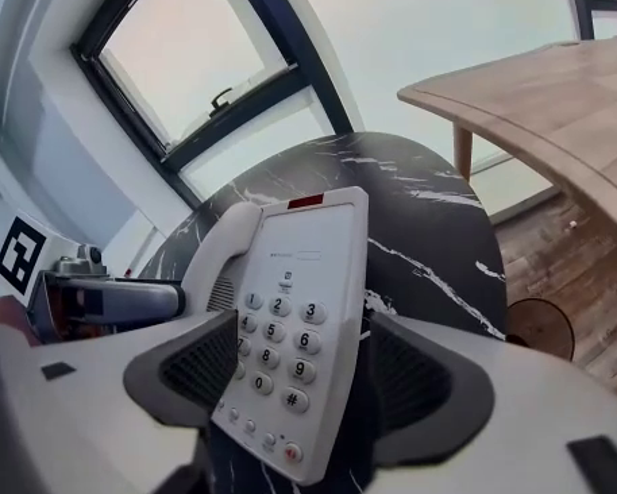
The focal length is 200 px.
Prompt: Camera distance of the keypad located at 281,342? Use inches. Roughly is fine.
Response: Approximately 5 in.

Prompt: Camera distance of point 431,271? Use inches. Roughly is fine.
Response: Approximately 6 in.

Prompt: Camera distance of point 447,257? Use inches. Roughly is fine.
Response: Approximately 6 in.

